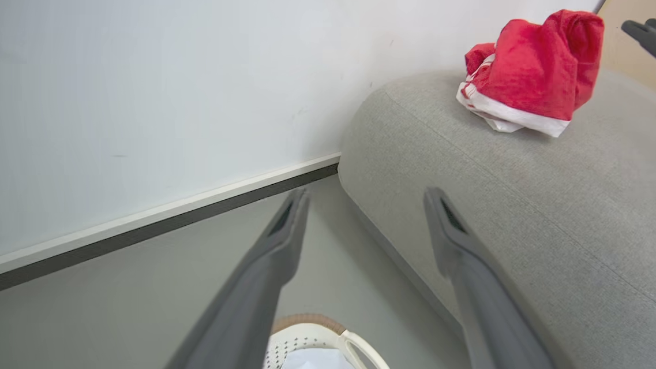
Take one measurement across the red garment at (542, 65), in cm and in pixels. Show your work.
Real span ≈ 17.5 cm
Endpoints: (470, 50), (596, 77)
Apparent span = √((596 − 470)² + (77 − 50)²) = 129 px
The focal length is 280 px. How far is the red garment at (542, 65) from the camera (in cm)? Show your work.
Distance = focal length × real span ÷ apparent span = 280 × 17.5 ÷ 129 = 38.0 cm
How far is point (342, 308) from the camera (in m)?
0.520
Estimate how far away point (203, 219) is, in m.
0.592
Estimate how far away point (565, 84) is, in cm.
35.7
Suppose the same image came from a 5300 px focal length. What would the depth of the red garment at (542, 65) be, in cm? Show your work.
Distance = focal length × real span ÷ apparent span = 5300 × 17.5 ÷ 129 = 719.0 cm
